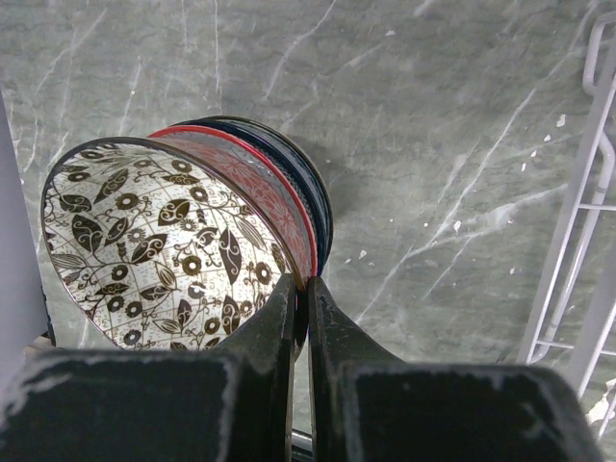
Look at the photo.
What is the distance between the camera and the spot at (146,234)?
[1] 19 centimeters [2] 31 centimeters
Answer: [1] 19 centimeters
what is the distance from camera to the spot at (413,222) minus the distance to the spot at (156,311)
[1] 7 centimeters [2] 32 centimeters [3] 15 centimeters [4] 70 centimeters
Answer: [1] 7 centimeters
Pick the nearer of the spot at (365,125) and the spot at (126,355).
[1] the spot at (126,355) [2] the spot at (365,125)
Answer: [1] the spot at (126,355)
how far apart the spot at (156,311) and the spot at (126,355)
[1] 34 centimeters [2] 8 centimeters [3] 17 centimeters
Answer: [3] 17 centimeters
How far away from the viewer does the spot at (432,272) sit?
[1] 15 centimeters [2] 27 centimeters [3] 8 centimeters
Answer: [2] 27 centimeters
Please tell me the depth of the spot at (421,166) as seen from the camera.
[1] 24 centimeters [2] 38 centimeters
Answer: [1] 24 centimeters
